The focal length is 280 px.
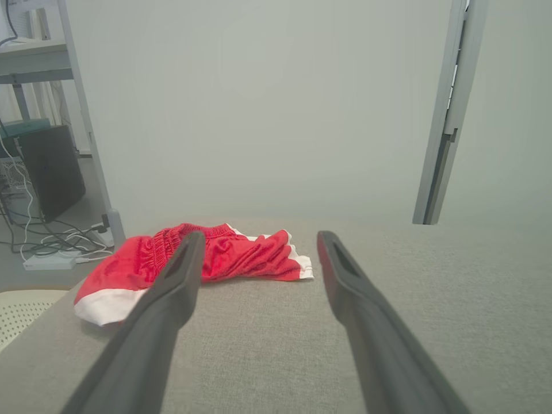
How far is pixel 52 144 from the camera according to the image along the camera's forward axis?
1.523 meters

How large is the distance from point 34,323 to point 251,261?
0.262 m

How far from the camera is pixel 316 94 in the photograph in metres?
0.723

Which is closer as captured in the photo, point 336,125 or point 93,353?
point 93,353

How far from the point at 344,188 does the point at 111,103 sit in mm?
710

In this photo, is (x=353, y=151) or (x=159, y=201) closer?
(x=353, y=151)

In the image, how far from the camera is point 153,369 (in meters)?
0.059

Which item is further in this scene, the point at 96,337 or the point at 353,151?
the point at 353,151

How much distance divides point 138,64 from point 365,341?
89.6cm

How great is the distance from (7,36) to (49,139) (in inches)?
30.50

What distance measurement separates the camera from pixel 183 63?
2.422ft

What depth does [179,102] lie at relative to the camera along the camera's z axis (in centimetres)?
77.8

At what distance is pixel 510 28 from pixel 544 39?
78mm

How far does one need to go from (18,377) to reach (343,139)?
74.0 centimetres

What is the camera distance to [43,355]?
0.834 ft

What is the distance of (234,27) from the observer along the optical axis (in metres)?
0.692

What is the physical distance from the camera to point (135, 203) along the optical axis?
921mm

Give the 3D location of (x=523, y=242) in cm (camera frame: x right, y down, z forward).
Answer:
(37.7, 5.4, 43.3)

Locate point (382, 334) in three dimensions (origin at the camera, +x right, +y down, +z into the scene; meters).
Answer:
(0.024, 0.029, 0.064)

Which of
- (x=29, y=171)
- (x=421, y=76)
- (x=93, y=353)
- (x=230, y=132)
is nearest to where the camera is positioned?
(x=93, y=353)

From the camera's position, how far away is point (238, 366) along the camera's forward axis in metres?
0.236

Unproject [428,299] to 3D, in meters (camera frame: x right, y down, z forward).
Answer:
(0.164, 0.100, 0.306)

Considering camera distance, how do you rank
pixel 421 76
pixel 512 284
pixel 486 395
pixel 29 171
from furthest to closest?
pixel 29 171 > pixel 421 76 > pixel 512 284 > pixel 486 395
